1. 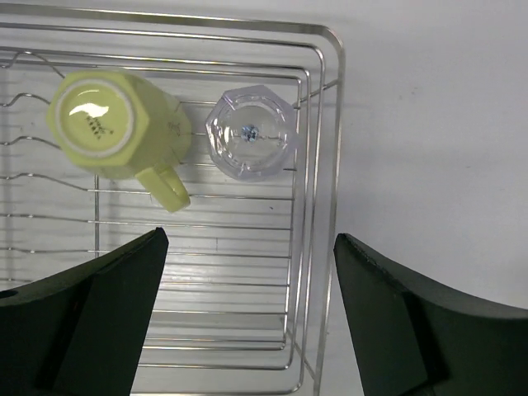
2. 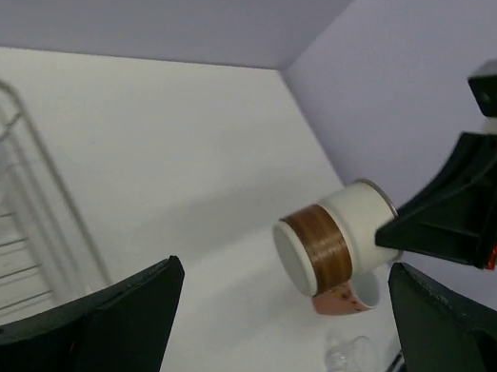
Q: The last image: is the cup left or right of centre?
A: right
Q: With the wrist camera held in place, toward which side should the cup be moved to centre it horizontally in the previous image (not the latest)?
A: right
